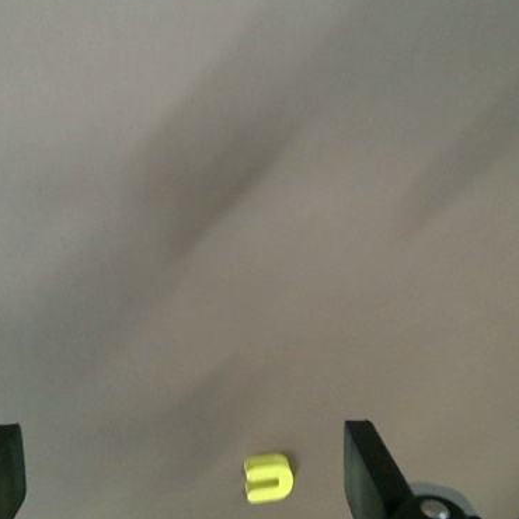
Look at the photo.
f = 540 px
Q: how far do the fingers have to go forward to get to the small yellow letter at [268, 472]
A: Approximately 3.9 in
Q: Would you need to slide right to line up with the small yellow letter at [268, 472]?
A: Yes
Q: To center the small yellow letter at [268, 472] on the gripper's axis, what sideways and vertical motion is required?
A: 1.4 in right and 2.9 in down
